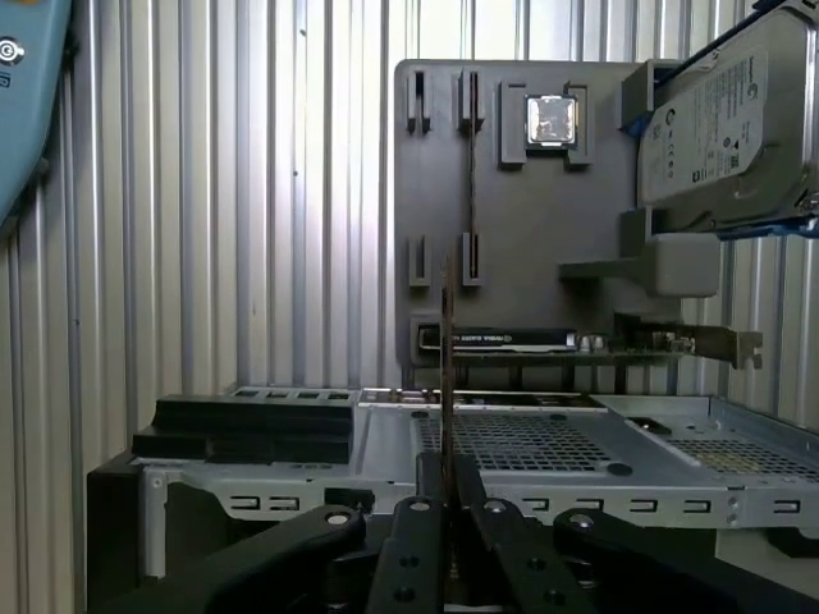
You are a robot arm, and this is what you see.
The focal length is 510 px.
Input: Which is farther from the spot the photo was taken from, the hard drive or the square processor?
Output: the square processor
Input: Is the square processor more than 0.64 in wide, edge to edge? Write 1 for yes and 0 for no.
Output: 1
